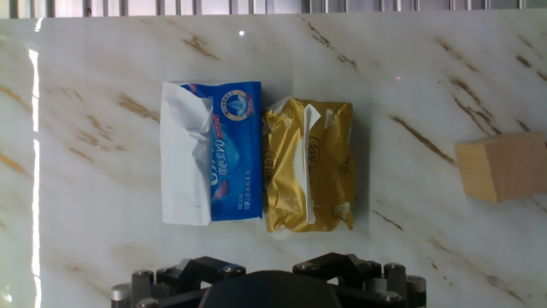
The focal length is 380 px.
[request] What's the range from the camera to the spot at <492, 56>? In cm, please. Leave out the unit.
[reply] 42.4
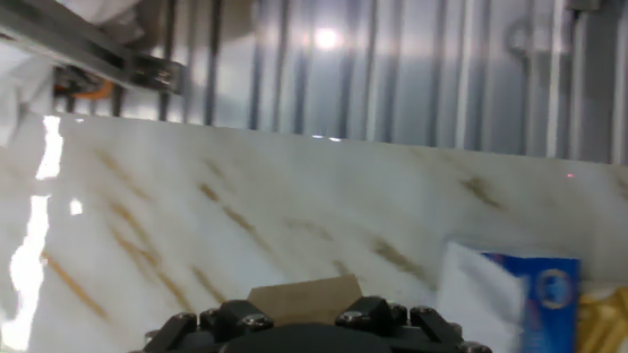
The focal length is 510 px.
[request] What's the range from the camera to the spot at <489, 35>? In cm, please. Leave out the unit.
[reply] 42.1
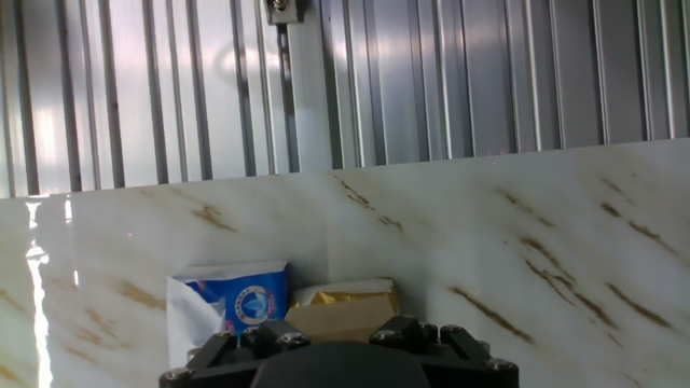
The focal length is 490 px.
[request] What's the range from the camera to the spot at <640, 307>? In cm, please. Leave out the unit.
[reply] 43.5
